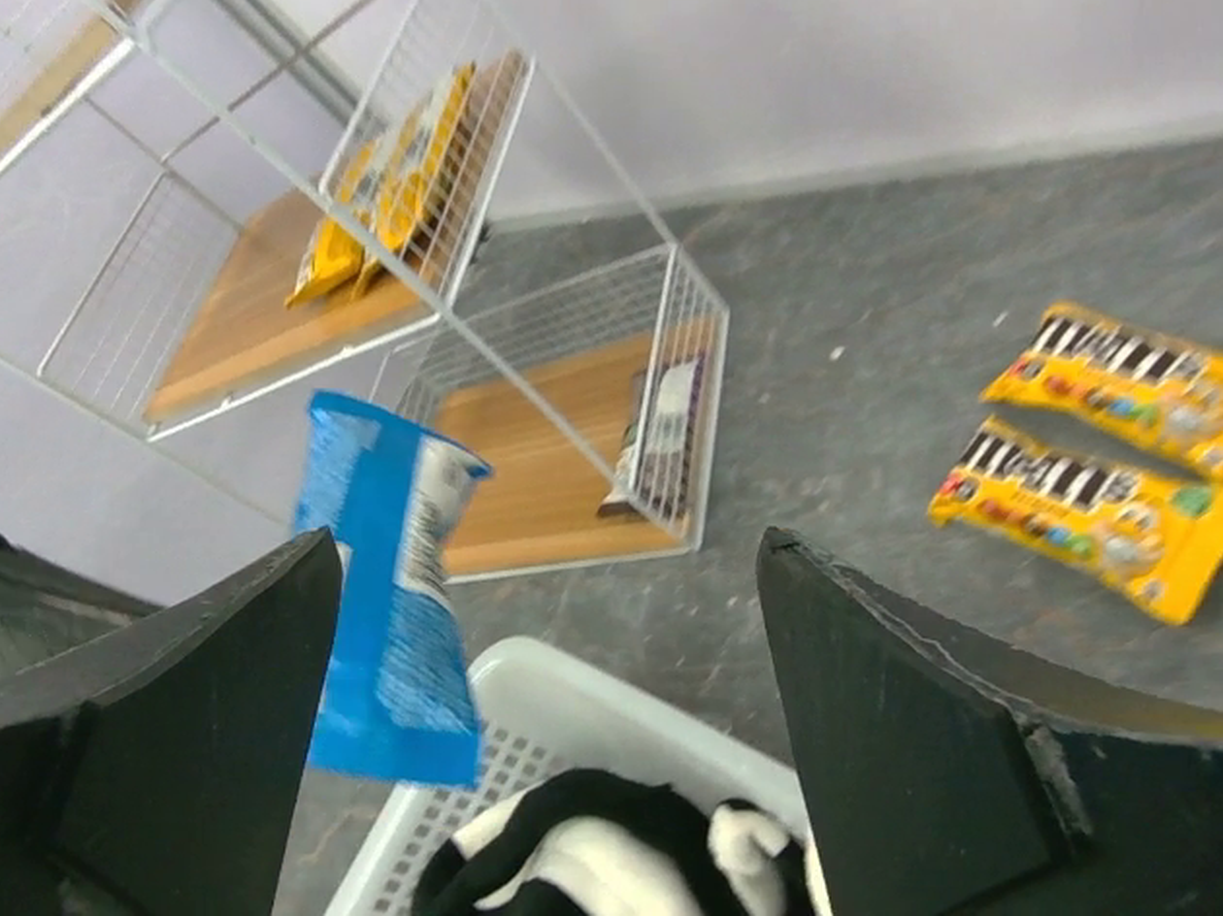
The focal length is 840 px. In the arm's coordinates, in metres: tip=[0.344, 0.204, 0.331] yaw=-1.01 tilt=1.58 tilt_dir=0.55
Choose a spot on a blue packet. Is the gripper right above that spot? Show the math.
Blue packet: at (391, 478)
Spot straight below the gripper: (1016, 885)
Error right in the picture ≈ -0.064 m
Error up in the picture ≈ 0.056 m
Picture right, in the arm's axes = (cos(yaw), sin(yaw)) = (cos(-1.01), sin(-1.01)) = (0.532, -0.847)
Picture up, in the arm's axes = (-sin(yaw), cos(yaw)) = (0.847, 0.532)
Move = error right · picture right + error up · picture up = -0.064 · (0.532, -0.847) + 0.056 · (0.847, 0.532) = (0.013, 0.084) m
Target = tip + move = (0.344, 0.204) + (0.013, 0.084) = (0.357, 0.288) m
Distance to move = √(0.013² + 0.084²) = 0.085 m
Lined up (within 0.02 m)? 0.085 ≥ 0.02, so no
